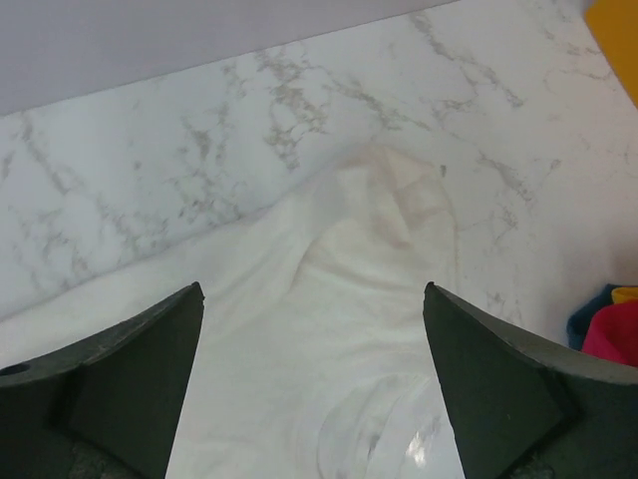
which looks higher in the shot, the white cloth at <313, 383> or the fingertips the fingertips
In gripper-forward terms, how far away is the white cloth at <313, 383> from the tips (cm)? 4.9
